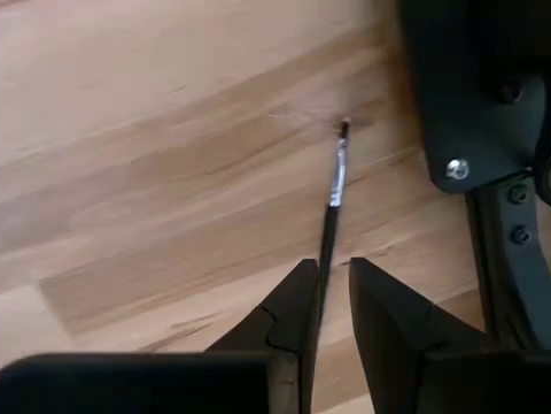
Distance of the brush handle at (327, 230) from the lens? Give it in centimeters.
Roughly 18.3 centimeters.
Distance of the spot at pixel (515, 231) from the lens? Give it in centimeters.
Roughly 16.3 centimeters.
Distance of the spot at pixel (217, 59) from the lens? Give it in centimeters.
Roughly 15.6 centimeters.
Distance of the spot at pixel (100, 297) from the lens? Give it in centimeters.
Roughly 18.4 centimeters.
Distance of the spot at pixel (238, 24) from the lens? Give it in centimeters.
Roughly 15.3 centimeters.
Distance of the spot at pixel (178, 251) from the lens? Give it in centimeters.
Roughly 18.1 centimeters.
